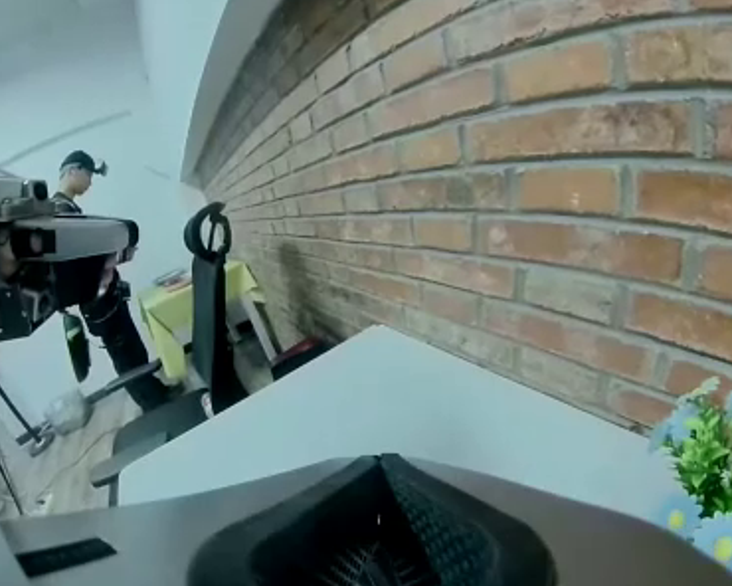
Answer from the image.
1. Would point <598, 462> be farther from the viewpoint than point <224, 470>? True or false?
false
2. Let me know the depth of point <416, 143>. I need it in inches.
Approximately 15.7 inches.
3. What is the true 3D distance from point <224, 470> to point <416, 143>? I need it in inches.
About 21.6 inches.
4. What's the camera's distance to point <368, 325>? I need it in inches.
Around 29.3 inches.
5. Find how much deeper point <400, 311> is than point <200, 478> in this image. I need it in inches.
by 9.0 inches
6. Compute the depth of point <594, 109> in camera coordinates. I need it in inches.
Roughly 8.1 inches from the viewpoint.
